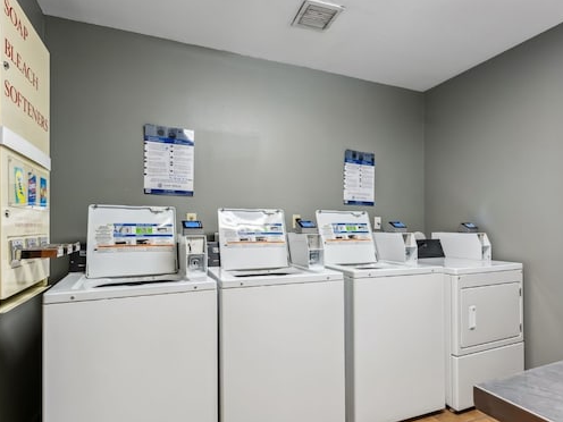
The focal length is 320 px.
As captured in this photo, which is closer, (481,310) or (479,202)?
(481,310)

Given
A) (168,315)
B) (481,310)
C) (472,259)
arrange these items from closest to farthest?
(168,315)
(481,310)
(472,259)

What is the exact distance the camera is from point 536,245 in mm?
2408

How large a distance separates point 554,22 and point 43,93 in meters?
3.08

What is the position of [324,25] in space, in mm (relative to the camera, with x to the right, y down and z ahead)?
(284, -1258, 2216)

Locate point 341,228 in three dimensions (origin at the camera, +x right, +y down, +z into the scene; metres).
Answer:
(0.48, 0.14, 2.65)

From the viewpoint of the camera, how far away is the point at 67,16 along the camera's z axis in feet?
6.78

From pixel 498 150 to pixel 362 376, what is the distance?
2043 mm

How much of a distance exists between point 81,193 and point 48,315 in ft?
3.37

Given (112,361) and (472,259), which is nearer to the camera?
(112,361)

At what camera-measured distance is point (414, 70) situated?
290cm

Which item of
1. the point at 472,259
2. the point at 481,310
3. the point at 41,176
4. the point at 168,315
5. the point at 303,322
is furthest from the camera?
the point at 472,259

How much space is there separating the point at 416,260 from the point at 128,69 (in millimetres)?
2493

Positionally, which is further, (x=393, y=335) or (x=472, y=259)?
(x=472, y=259)

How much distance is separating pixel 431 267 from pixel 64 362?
7.12 ft

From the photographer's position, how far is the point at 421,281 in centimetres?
219

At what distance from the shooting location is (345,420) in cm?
205

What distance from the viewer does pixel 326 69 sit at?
2.86m

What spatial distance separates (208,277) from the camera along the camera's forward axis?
69.8 inches

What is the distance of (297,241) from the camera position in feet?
7.71

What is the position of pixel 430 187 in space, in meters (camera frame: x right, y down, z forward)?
(1.46, -0.23, 3.26)

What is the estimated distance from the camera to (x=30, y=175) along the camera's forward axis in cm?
115

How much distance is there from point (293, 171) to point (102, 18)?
67.6 inches
